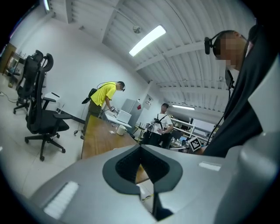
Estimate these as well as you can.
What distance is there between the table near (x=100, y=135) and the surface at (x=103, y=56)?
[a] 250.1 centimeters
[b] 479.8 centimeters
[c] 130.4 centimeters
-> [a]
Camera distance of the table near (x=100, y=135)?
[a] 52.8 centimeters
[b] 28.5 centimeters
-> [a]
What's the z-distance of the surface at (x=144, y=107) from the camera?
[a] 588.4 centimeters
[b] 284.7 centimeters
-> [b]
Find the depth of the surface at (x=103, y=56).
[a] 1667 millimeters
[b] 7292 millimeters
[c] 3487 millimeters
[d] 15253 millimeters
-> [a]
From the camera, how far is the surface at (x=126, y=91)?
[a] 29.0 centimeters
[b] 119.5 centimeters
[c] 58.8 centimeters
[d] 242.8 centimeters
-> [d]
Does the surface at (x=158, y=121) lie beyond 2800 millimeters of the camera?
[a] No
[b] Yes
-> [a]
